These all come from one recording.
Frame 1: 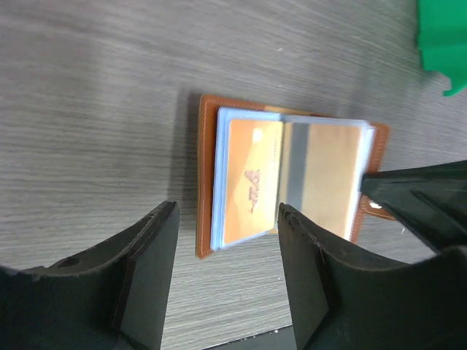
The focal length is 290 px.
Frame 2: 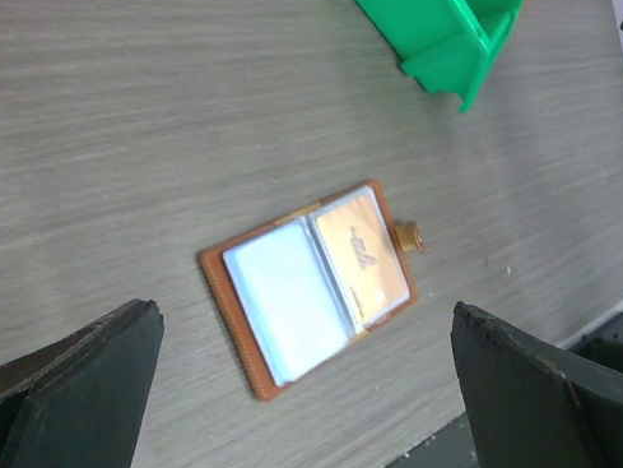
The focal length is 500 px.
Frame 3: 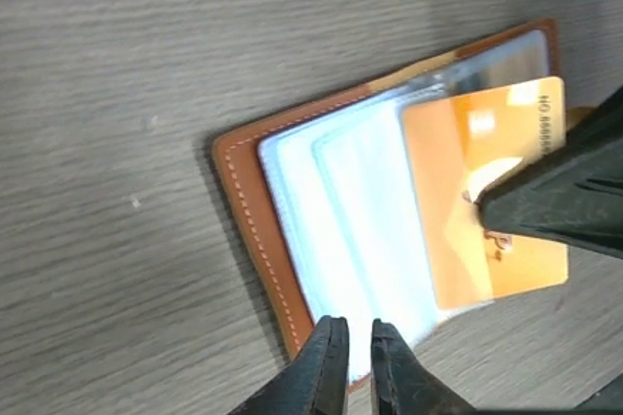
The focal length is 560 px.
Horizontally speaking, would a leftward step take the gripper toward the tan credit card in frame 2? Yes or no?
No.
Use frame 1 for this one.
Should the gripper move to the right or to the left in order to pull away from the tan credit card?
Left.
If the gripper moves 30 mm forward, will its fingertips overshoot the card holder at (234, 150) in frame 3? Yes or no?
No.
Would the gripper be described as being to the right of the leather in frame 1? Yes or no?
Yes.
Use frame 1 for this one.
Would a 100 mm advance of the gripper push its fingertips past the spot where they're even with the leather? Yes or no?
Yes.
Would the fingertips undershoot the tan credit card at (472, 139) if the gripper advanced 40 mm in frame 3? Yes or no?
Yes.
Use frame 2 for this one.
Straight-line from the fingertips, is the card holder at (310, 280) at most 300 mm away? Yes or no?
Yes.
